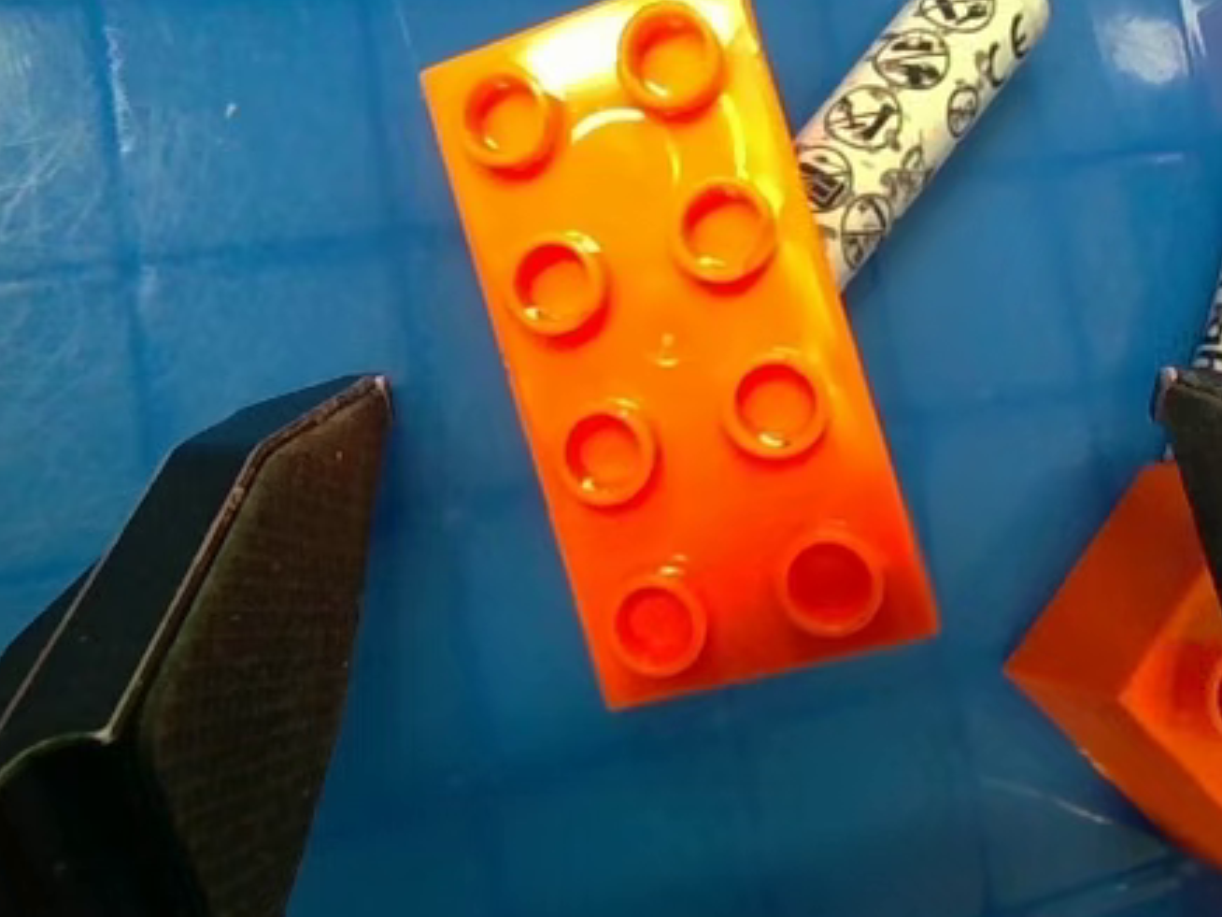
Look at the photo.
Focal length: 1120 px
Q: What's the minimum gripper opening that fits around the flat orange block at (x=679, y=335)? Round it. Say it as you would aloud.
A: Three centimetres
Q: Longest side of the flat orange block at (x=679, y=335) — how long? Round it. Say it as you would aloud.
A: Six centimetres
Q: Depth of the flat orange block at (x=679, y=335) from the viewer? Round it. Say it as you would aloud.
A: Ten centimetres
